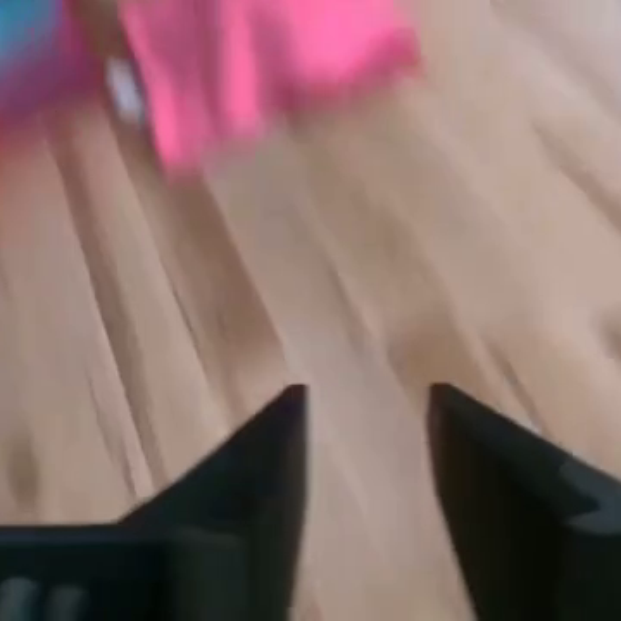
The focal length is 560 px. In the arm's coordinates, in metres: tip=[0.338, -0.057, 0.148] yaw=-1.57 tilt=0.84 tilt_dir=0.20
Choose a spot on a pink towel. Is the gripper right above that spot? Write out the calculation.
Pink towel: pixel (244, 59)
Spot straight below the gripper: (418, 510)
Gap right in the image ≈ -0.093 m
Gap up in the image ≈ 0.280 m
Image right, in the arm's axes = (cos(yaw), sin(yaw)) = (cos(-1.57), sin(-1.57)) = (0.001, -1.000)
Image up, in the arm's axes = (-sin(yaw), cos(yaw)) = (1.000, 0.001)
Move = gap right × image right + gap up × image up = -0.093 × (0.001, -1.000) + 0.280 × (1.000, 0.001) = (0.280, 0.093) m
Target = tip + move = (0.338, -0.057) + (0.280, 0.093) = (0.618, 0.036) m
Length of the move = √(0.280² + 0.093²) = 0.295 m
Lined up (within 0.02 m)? 0.295 ≥ 0.02, so no
